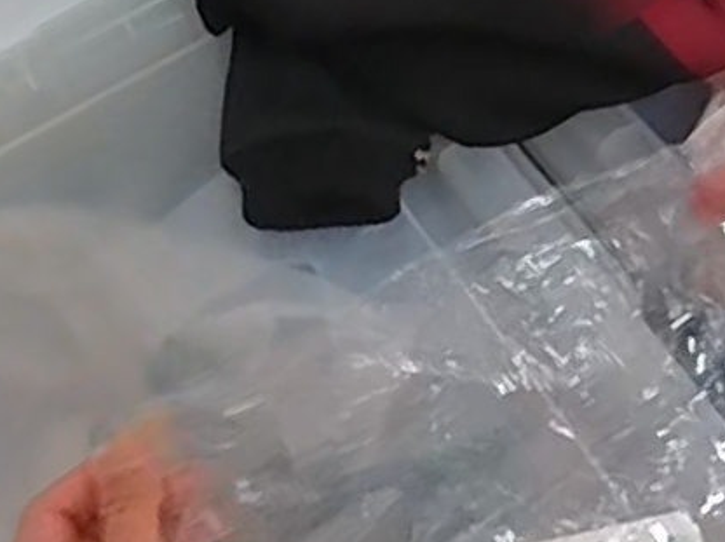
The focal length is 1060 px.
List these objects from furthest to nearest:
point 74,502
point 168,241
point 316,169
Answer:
point 168,241, point 316,169, point 74,502

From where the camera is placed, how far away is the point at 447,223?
20.62 inches

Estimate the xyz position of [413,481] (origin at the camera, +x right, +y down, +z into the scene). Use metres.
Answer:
(0.021, 0.084, 0.442)

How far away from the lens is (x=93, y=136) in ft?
1.872

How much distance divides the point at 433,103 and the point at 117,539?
0.240 m

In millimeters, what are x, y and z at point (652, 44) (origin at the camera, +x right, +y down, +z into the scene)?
(130, -101, 459)

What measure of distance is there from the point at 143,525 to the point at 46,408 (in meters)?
0.198

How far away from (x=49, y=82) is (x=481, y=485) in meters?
0.316

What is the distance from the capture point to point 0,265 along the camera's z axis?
0.565 metres

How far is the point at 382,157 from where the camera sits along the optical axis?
0.487 m

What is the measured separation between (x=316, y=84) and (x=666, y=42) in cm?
16.5

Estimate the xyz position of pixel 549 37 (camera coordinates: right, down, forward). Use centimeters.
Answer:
(8.5, -10.6, 47.0)

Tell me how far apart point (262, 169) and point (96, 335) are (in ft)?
0.411

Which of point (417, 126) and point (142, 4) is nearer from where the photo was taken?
point (417, 126)

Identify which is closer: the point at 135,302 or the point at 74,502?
the point at 74,502

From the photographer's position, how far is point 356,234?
0.515 m

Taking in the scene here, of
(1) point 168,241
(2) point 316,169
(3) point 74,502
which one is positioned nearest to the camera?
(3) point 74,502

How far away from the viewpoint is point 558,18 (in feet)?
1.527

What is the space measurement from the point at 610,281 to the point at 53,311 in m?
0.285

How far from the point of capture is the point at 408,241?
51.6 cm

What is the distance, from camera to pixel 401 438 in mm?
446

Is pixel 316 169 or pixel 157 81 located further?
pixel 157 81

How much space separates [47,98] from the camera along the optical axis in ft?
1.884
